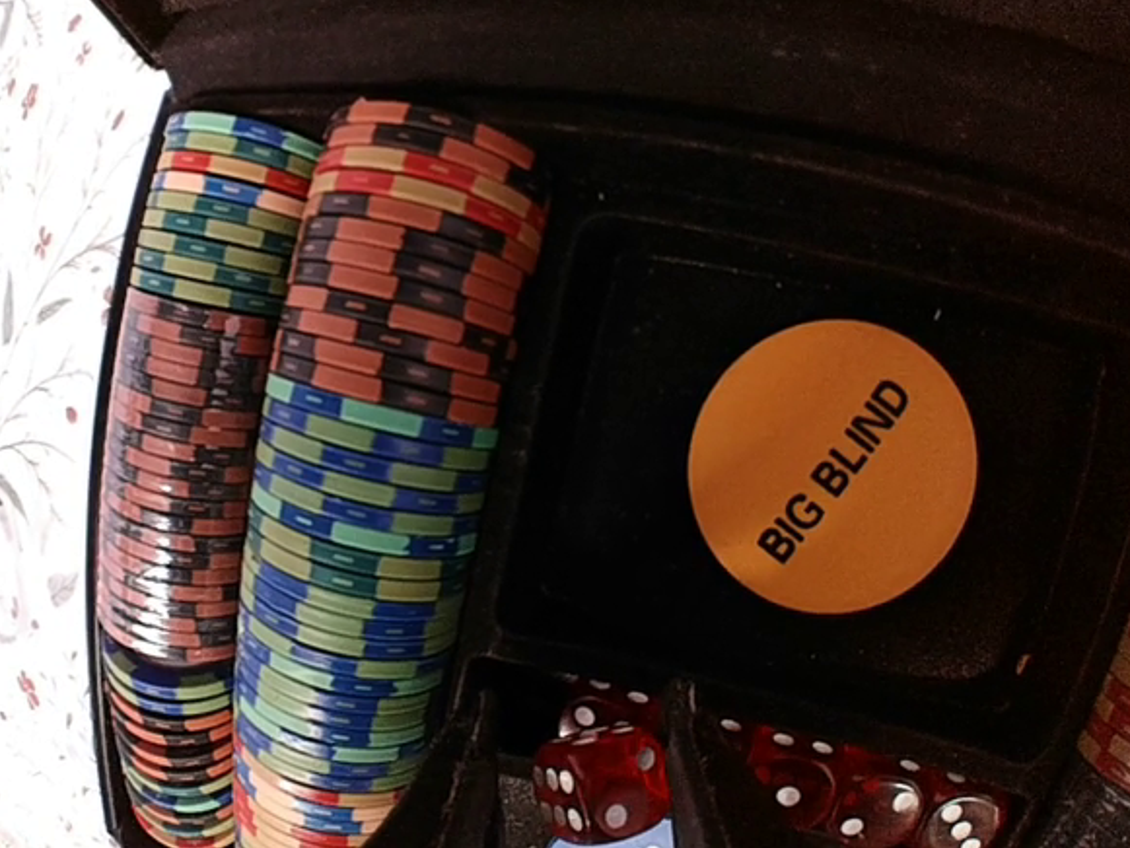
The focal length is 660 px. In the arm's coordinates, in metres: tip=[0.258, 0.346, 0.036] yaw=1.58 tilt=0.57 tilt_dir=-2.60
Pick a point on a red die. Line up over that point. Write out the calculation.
Red die: pixel (600, 778)
Where the gripper would land: (582, 716)
Offset right in the image: about 0.005 m
Offset up in the image: about -0.007 m
Image right, in the arm's axes = (cos(yaw), sin(yaw)) = (cos(1.58), sin(1.58)) = (-0.009, 1.000)
Image up, in the arm's axes = (-sin(yaw), cos(yaw)) = (-1.000, -0.009)
Move = offset right * image right + offset up * image up = 0.005 * (-0.009, 1.000) + (-0.007) * (-1.000, -0.009) = (0.007, 0.005) m
New position = tip + move = (0.258, 0.346) + (0.007, 0.005) = (0.265, 0.351) m
Distance to move = sqrt(0.007^2 + 0.005^2) = 0.009 m
Lined up before moving (within 0.02 m)? 0.009 < 0.02, so yes
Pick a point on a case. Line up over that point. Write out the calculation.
Case: pixel (915, 127)
Where the gripper would land: (582, 716)
Offset right in the image: about 0.051 m
Offset up in the image: about 0.083 m
Image right, in the arm's axes = (cos(yaw), sin(yaw)) = (cos(1.58), sin(1.58)) = (-0.009, 1.000)
Image up, in the arm's axes = (-sin(yaw), cos(yaw)) = (-1.000, -0.009)
Move = offset right * image right + offset up * image up = 0.051 * (-0.009, 1.000) + 0.083 * (-1.000, -0.009) = (-0.083, 0.050) m
New position = tip + move = (0.258, 0.346) + (-0.083, 0.050) = (0.175, 0.396) m
Distance to move = sqrt((-0.083)^2 + 0.050^2) = 0.097 m
Lined up before moving (within 0.02 m)? 0.097 >= 0.02, so no
